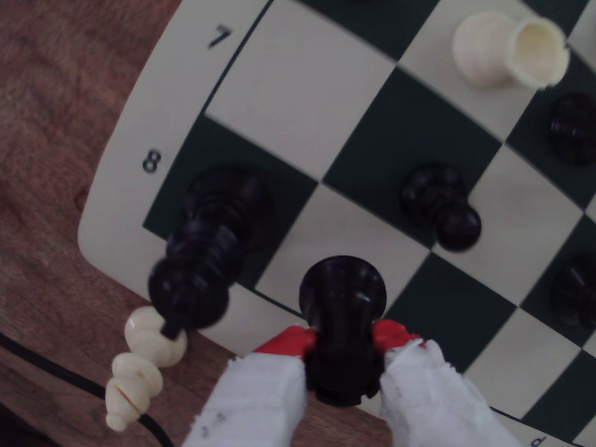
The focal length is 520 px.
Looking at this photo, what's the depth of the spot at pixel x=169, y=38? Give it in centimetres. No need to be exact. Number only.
12
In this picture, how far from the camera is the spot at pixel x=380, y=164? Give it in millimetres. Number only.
132
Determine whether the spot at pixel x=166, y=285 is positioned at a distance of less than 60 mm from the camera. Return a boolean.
false
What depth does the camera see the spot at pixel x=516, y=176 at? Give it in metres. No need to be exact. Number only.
0.13
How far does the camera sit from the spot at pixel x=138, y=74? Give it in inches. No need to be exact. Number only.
5
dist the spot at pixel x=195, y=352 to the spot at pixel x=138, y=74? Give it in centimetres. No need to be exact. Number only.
9
